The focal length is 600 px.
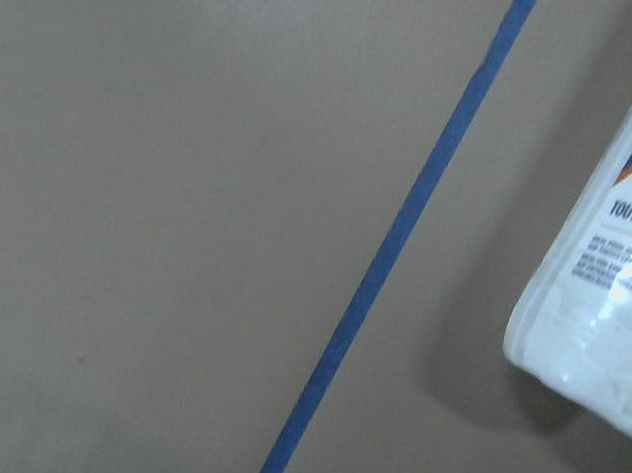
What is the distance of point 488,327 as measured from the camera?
0.290 m

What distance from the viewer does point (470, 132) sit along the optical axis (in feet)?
0.961

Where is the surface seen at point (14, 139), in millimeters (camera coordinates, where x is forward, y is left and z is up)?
(302, 156, 50)

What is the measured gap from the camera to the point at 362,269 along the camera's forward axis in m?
0.293

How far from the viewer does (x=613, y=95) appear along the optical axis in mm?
291

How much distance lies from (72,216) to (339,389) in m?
0.160

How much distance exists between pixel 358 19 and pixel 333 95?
4.0cm

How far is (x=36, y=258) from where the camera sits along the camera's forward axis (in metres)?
0.300

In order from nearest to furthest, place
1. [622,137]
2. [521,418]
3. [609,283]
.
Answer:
[609,283], [622,137], [521,418]

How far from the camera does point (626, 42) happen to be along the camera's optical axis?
29.1 centimetres

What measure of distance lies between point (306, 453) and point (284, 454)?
0.011 meters

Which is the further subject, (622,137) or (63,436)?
(63,436)

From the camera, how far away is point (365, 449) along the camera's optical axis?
291 mm

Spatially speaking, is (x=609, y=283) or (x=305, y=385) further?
(x=305, y=385)

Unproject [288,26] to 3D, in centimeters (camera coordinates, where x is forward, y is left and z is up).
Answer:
(29.8, 1.4, 10.7)

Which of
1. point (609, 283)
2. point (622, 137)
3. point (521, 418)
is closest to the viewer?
point (609, 283)

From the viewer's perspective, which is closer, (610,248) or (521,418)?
(610,248)

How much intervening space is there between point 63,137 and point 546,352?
249 mm

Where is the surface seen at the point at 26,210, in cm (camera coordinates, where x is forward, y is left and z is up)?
(30.1, 14.9, 1.3)

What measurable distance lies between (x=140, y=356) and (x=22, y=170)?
4.46 inches

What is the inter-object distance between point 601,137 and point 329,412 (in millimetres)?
187

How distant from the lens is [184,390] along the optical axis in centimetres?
29.5

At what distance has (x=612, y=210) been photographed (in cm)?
23.6
